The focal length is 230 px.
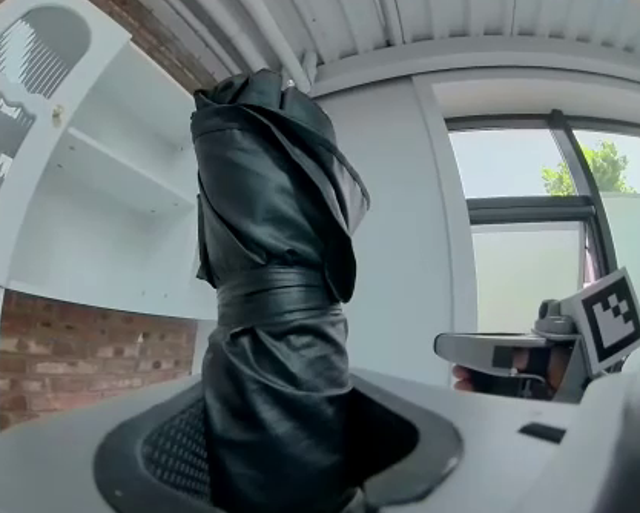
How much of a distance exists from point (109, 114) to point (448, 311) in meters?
1.375

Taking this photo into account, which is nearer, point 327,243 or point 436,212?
point 327,243

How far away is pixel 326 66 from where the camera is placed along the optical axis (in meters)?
1.294

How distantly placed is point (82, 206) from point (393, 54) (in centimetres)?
171.2

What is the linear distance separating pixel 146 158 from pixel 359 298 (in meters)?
0.985

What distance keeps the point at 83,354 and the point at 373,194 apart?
1.306 metres

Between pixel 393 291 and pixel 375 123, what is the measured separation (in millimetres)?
910

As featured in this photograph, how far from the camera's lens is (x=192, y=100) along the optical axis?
1.814ft

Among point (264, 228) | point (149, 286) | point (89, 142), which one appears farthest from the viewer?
point (149, 286)

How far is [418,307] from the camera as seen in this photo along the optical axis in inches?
35.55

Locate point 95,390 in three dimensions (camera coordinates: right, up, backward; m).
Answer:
(-0.690, -0.448, -0.467)

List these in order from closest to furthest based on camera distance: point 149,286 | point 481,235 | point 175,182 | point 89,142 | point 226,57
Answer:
1. point 89,142
2. point 149,286
3. point 175,182
4. point 226,57
5. point 481,235

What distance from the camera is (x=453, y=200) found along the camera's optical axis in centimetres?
96.2

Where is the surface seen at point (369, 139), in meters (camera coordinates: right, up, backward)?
(0.281, 0.628, -1.188)

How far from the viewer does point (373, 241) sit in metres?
1.033

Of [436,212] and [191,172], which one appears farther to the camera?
[436,212]

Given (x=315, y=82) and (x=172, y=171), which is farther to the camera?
(x=315, y=82)

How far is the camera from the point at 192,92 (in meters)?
0.892

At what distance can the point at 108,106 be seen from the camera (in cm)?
45.9

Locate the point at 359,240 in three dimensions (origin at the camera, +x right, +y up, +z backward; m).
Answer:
(0.181, 0.072, -1.057)

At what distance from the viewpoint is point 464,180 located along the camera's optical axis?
126.6 centimetres

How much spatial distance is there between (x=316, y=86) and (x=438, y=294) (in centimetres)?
136.2

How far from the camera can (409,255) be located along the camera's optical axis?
970mm
